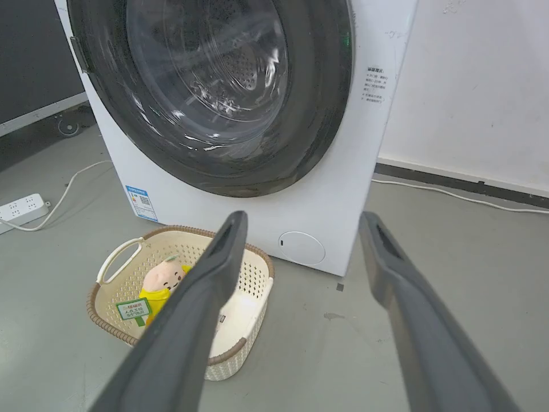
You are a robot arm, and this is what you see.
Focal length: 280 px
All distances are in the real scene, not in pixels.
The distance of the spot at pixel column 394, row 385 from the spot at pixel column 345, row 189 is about 15.2 inches.
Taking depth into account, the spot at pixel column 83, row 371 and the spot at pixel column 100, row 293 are 6.8 inches apart.
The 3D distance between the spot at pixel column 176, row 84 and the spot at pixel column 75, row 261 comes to 21.0 inches.
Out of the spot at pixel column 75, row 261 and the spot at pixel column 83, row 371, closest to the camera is the spot at pixel column 83, row 371.
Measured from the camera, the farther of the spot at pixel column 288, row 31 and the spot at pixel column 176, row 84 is the spot at pixel column 176, row 84.
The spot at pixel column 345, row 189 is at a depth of 20.0 inches.
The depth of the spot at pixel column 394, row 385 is 20.1 inches.
